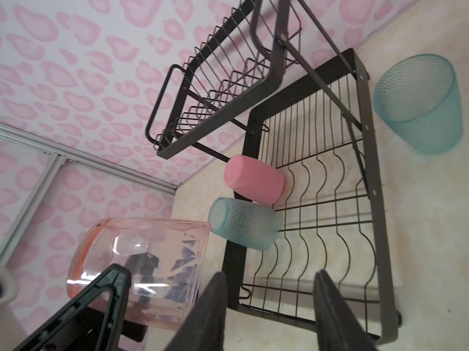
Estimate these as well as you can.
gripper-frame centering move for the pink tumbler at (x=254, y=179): left 0.019 metres; down 0.133 metres
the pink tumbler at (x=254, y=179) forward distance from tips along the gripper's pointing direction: 0.289 metres
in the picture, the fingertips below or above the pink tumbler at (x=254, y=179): below
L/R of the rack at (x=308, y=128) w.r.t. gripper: right
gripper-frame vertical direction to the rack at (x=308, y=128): down
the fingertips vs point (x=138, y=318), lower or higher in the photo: higher
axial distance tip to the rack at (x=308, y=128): 0.408 metres
